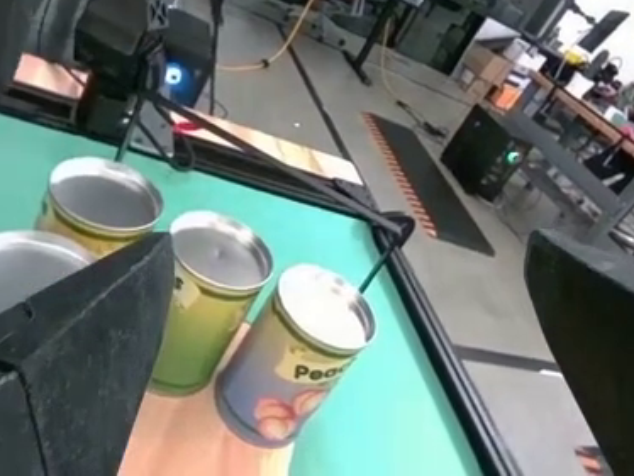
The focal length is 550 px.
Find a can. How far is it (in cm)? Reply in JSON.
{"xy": [312, 329], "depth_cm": 31.6}
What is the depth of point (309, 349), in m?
0.315
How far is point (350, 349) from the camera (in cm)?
31.9
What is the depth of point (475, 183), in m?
3.617
